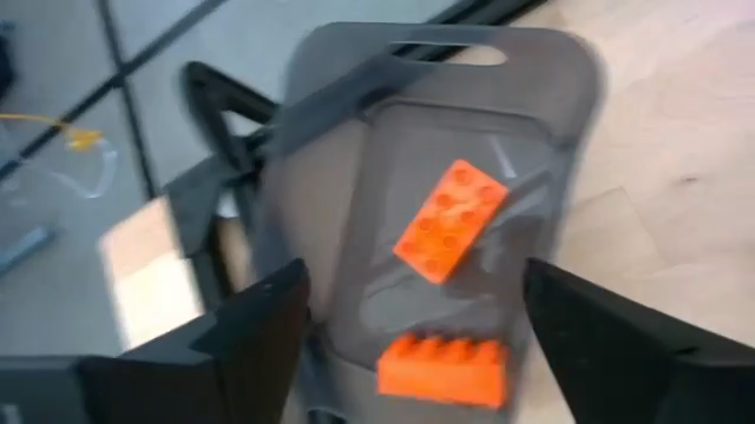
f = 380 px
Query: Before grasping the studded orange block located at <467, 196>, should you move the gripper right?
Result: yes
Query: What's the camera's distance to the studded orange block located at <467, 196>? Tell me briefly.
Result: 203 millimetres from the camera.
